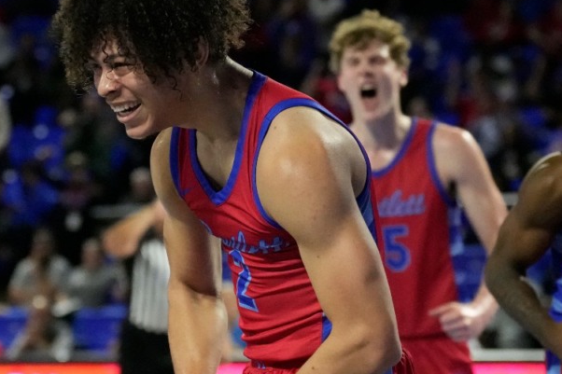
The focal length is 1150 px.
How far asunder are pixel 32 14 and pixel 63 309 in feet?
19.7

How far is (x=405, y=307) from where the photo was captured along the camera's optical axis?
4509 millimetres

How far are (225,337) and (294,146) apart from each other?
86 cm

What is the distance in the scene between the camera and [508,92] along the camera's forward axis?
1084 centimetres

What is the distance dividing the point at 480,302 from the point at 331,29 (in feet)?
26.8

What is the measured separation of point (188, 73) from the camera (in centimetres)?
252

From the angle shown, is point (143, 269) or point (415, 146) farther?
point (143, 269)

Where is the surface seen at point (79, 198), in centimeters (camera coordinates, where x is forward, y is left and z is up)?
(1113, 193, -11)

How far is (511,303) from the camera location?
3.54 metres

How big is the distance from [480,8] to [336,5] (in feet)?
5.40

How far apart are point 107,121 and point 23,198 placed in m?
1.21

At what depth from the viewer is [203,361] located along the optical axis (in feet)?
9.68

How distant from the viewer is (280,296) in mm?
2644

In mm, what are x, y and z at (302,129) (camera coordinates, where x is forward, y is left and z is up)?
(2432, -46, 122)

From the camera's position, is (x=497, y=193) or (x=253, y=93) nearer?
(x=253, y=93)

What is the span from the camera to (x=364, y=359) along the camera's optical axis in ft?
7.76

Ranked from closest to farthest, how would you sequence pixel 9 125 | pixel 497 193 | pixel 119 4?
pixel 119 4 < pixel 497 193 < pixel 9 125

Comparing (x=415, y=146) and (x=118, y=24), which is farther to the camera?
(x=415, y=146)

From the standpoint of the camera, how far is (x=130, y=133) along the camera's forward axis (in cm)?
254

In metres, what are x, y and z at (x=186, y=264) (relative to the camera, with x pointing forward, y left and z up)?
(3.04, 0.25, -0.20)

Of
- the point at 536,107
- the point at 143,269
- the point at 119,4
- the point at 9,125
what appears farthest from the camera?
the point at 9,125

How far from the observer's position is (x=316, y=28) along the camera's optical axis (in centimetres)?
1284

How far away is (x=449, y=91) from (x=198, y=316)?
849cm
